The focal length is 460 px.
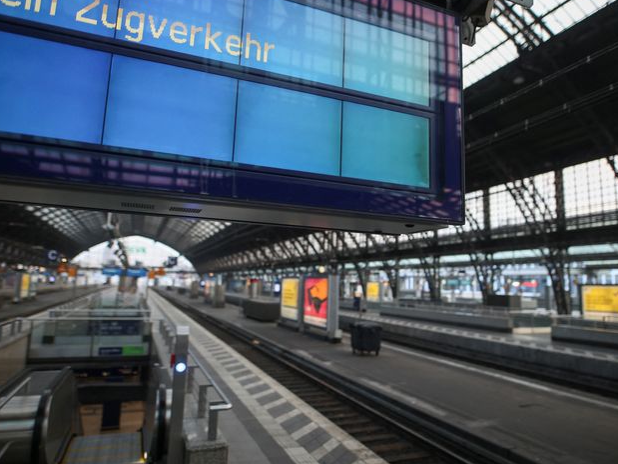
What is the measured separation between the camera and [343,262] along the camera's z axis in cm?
5852

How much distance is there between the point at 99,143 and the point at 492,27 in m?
25.3

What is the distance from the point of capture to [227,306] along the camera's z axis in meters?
60.8

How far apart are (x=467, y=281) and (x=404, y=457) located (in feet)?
221

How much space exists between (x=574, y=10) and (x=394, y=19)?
70.8ft

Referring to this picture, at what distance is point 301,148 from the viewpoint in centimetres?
428

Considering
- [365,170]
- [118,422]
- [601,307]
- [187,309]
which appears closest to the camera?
[365,170]

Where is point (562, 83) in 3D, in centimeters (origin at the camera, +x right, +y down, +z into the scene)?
(1436, -839, 2500)

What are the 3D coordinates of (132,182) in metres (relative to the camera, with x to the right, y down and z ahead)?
(-1.38, -0.39, 3.73)

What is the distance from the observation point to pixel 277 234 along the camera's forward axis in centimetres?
5441

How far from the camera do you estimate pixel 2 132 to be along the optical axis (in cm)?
351

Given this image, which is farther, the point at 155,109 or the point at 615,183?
the point at 615,183

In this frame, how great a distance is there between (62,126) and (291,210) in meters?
1.90

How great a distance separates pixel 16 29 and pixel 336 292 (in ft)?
67.8

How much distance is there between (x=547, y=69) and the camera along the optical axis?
2465 centimetres

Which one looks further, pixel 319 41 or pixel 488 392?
pixel 488 392

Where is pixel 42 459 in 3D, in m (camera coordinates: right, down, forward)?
(-3.96, 3.38, 7.31)

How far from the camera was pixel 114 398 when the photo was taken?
19390 mm

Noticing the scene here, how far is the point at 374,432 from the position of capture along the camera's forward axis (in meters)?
10.4

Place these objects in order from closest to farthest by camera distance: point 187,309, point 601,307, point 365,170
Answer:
1. point 365,170
2. point 601,307
3. point 187,309

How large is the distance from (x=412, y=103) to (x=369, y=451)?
635 cm

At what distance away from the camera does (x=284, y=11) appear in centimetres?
440

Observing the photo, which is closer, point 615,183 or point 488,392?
point 488,392
